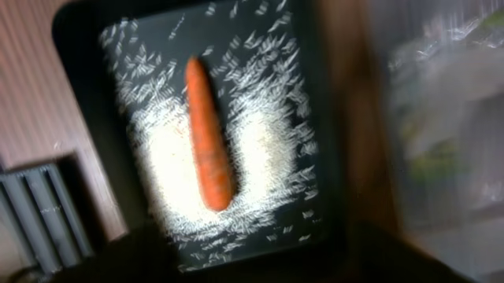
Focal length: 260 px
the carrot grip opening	2.4 cm.
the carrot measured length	13.9 cm.
